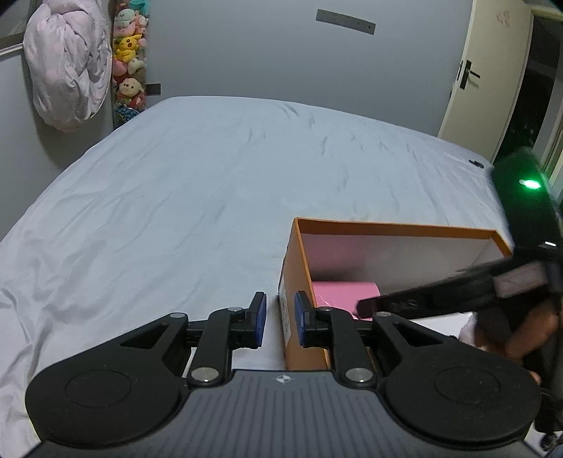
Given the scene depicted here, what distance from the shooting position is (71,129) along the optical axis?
0.95 m

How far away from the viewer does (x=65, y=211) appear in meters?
0.32

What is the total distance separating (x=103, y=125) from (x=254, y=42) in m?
1.10

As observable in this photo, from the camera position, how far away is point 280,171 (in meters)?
0.51

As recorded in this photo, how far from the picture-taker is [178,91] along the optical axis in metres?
1.59

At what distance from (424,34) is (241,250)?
193.6cm

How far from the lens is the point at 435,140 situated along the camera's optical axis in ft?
3.60

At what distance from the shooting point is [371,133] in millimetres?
869

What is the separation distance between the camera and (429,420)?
0.127 ft

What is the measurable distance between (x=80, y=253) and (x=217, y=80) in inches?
66.52

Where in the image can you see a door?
[493, 70]

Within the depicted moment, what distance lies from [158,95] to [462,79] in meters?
2.21

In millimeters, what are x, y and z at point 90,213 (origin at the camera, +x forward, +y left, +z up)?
(328, 299, 34)

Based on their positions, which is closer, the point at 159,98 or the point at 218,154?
the point at 218,154

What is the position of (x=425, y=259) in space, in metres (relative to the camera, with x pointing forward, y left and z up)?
(0.296, -0.180, -0.030)

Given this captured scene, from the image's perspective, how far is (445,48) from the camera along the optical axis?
1215mm

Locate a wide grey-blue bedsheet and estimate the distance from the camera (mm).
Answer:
(211, 183), 438 mm

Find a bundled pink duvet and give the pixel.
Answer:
[67, 67]

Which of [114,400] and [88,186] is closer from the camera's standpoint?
[114,400]

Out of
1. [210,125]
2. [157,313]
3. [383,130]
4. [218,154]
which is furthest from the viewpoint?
[383,130]
